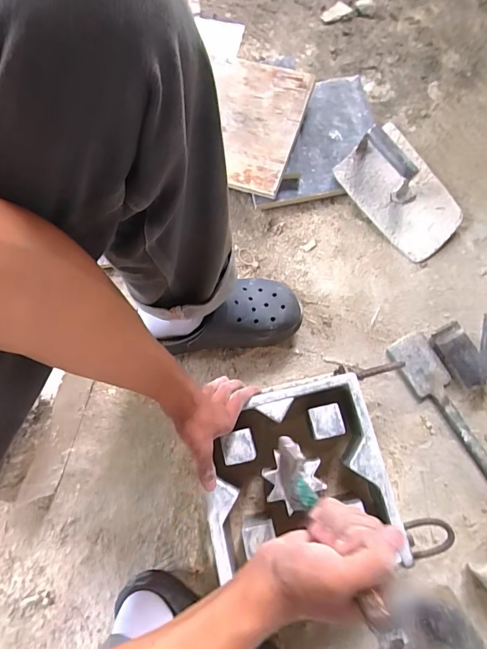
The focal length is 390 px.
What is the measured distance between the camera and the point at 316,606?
0.861ft

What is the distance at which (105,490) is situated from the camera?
24.30 inches

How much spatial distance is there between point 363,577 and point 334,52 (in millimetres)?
961

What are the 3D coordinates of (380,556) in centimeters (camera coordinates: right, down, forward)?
(8.9, 15.1, 25.6)

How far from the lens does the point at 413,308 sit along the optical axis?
2.221ft

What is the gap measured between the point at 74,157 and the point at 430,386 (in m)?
0.604

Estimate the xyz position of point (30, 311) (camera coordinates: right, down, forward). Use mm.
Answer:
(-120, -7, 222)

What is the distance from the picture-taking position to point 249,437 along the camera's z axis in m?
0.510

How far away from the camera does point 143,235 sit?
334 millimetres

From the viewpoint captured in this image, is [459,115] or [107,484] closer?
[107,484]

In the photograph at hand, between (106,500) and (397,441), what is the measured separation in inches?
18.29

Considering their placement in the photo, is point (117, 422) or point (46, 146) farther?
point (117, 422)

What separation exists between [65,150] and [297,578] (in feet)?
0.991

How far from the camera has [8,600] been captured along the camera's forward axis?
0.582 metres

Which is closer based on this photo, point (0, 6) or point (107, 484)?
point (0, 6)

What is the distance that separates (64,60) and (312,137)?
25.23 inches

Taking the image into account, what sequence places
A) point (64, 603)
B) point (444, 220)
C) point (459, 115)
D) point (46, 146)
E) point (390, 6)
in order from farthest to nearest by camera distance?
point (390, 6)
point (459, 115)
point (444, 220)
point (64, 603)
point (46, 146)

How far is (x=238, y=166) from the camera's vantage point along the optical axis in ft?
2.280

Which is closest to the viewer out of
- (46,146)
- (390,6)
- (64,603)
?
(46,146)

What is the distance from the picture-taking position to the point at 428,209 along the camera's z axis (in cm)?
70.8

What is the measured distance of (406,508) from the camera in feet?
1.928

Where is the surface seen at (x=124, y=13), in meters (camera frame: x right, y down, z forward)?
(-0.055, -0.143, 0.181)

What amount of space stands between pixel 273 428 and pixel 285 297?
20.3cm
